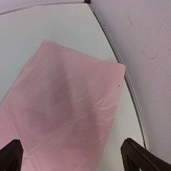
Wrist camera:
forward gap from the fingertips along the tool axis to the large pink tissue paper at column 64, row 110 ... 17.5 centimeters
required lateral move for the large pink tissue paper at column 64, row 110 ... left
